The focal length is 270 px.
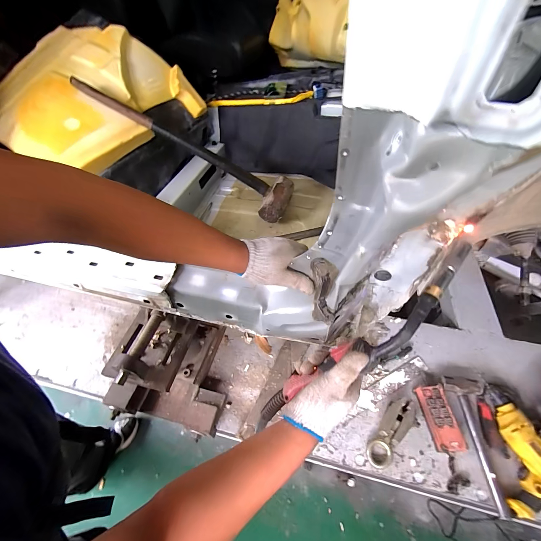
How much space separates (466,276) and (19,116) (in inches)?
60.60

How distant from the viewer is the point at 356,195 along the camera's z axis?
0.335 m

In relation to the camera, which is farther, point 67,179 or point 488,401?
point 488,401

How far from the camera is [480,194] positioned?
349mm

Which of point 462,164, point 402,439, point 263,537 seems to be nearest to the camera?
point 462,164

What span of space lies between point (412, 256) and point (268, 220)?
1.383ft

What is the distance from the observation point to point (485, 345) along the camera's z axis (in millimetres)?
911

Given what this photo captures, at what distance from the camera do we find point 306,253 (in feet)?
1.429

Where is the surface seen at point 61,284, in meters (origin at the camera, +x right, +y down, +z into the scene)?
(-0.508, 0.035, 0.647)

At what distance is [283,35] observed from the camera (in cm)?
120.9

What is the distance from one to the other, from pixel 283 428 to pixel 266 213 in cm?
54.3

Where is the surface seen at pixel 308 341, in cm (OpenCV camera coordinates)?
(7.6, 14.1, 52.9)

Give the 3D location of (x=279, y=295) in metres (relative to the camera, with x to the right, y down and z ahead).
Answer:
(0.017, 0.045, 0.489)

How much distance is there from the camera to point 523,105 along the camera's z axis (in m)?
0.169

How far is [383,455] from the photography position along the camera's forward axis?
0.706 m

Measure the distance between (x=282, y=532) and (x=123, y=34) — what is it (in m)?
1.730

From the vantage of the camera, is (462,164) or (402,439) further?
(402,439)

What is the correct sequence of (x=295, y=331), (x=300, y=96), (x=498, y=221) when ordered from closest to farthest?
(x=295, y=331)
(x=498, y=221)
(x=300, y=96)

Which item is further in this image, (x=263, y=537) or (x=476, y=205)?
(x=263, y=537)

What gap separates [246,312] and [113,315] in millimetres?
758

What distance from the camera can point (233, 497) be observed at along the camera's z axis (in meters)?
0.318

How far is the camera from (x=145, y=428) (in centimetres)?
122.8

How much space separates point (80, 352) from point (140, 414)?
516 mm
